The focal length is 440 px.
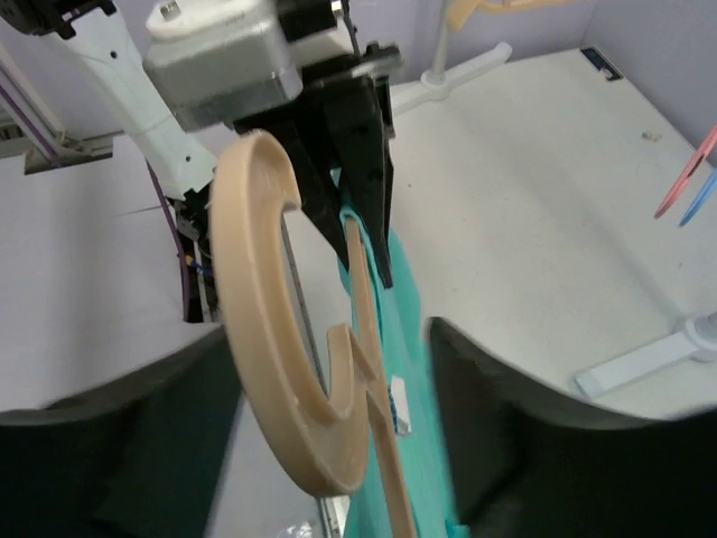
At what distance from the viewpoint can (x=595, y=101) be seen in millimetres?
807

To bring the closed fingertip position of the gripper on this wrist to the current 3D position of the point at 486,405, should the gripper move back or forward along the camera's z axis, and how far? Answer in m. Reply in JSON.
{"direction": "back", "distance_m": 0.064}

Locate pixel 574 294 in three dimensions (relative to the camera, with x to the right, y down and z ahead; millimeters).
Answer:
(298, 26, 604)

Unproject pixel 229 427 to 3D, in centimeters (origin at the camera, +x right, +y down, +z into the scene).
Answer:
(-3.7, 4.3, 12.4)

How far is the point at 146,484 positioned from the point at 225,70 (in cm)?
11.4

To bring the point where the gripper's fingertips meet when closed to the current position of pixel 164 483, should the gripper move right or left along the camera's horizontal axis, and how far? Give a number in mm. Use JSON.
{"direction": "left", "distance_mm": 31}

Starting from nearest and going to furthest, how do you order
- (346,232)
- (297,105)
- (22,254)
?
(297,105)
(346,232)
(22,254)

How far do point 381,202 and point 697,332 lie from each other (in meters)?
0.527

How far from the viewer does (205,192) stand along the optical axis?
0.520 meters

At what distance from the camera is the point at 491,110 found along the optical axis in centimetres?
80.1

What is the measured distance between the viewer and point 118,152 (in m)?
0.764

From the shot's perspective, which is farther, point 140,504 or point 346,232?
point 346,232

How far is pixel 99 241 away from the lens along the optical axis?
670 mm

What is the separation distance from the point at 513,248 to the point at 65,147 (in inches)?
29.77

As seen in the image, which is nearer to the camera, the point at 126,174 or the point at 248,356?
the point at 248,356

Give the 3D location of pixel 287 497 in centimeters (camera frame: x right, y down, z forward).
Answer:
(-7.9, 24.4, 48.1)

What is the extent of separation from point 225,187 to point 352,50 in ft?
0.456

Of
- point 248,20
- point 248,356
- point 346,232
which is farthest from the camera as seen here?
point 346,232

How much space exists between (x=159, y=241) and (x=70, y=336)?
17.9cm

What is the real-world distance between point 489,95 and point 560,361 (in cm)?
52.1

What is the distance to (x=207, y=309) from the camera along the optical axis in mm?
603

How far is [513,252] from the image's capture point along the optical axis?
0.641 m

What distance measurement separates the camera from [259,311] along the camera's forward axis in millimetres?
60

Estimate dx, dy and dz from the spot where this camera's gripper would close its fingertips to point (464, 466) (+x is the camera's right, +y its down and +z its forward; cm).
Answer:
(3.1, 2.9, -4.6)

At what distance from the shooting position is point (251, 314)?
61 mm

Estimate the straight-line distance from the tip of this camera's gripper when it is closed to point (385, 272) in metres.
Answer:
0.104

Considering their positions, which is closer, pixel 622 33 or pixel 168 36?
pixel 168 36
